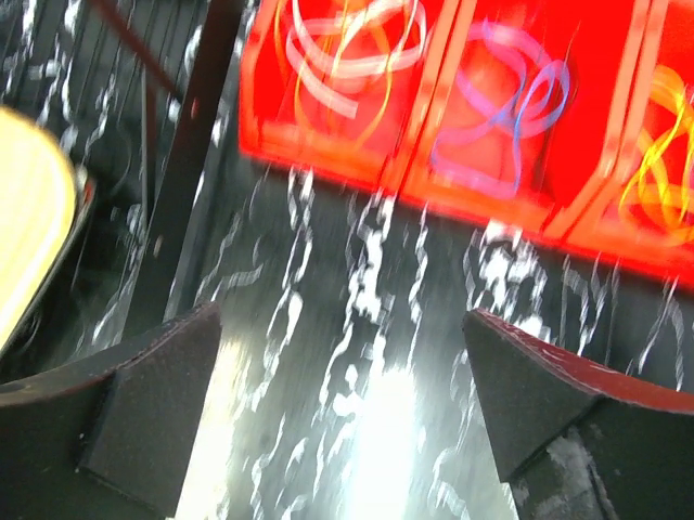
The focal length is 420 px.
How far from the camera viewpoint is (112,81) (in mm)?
338

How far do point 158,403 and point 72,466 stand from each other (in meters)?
0.032

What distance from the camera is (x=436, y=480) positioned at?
30.9 centimetres

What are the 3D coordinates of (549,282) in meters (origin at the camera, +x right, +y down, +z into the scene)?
(0.157, 0.014, 0.330)

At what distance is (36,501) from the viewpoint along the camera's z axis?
0.210 feet

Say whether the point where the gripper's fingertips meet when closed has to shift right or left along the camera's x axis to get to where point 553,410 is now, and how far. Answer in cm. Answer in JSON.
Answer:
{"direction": "right", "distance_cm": 4.5}

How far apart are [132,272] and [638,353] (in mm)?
394

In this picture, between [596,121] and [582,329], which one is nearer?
[596,121]

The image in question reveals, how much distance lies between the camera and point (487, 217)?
0.300 metres

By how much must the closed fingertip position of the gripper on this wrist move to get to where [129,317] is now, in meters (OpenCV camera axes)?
(-0.129, 0.013, 0.101)

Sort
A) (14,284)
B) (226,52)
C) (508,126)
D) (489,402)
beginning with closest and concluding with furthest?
(489,402), (14,284), (226,52), (508,126)

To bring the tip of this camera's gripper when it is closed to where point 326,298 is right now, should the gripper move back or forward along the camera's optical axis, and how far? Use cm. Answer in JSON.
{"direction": "forward", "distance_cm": 17.4}

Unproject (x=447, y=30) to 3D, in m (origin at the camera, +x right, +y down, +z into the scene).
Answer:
(0.063, -0.149, 0.268)

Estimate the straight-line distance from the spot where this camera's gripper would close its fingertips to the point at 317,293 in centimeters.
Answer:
17.5

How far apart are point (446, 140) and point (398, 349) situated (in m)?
0.168

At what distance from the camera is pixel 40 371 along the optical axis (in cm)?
30.8

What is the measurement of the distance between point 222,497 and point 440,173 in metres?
0.277

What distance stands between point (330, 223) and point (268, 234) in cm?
4.9

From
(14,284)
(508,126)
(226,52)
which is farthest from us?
(508,126)

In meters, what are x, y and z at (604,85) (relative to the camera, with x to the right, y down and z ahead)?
(0.172, -0.120, 0.281)

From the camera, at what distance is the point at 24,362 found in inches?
12.13

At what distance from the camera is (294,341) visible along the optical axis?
318 mm

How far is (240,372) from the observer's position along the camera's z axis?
0.314 meters

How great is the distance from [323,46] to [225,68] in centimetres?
8.2

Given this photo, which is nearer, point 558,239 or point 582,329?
point 558,239

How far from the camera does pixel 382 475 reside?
308 mm
